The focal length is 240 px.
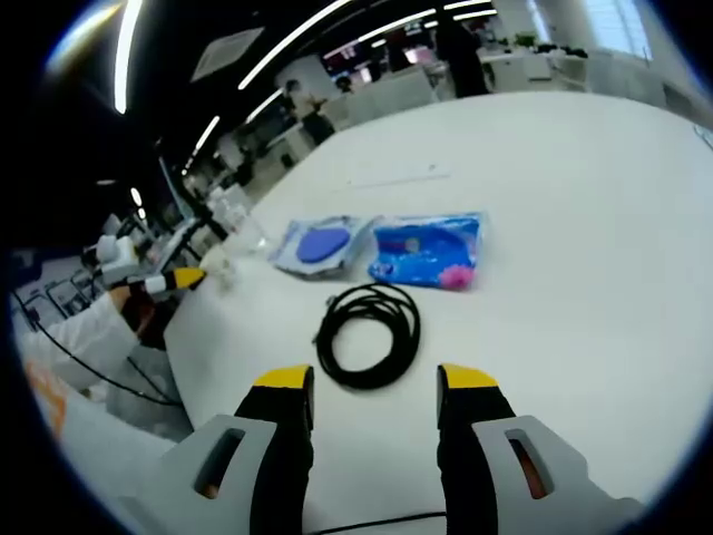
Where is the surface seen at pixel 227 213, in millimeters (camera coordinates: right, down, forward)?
(-316, -105, 451)

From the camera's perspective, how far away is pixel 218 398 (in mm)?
260

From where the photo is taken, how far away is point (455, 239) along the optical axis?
246 millimetres

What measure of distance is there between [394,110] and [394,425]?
1171 mm

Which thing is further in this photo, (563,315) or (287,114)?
(287,114)

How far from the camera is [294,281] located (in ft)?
1.194

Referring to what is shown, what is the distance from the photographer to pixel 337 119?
2.413m

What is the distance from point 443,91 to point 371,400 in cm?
300.7

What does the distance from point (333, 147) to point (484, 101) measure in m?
0.608

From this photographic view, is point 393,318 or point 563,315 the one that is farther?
point 393,318

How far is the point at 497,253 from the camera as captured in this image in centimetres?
22.9

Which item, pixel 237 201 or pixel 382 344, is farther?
pixel 237 201

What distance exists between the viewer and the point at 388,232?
11.12 inches

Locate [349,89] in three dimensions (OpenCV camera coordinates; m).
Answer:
(-0.234, -1.971, 2.203)

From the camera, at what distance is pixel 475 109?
0.559 meters

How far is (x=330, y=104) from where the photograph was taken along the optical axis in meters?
2.262

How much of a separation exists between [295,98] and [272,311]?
3822 millimetres
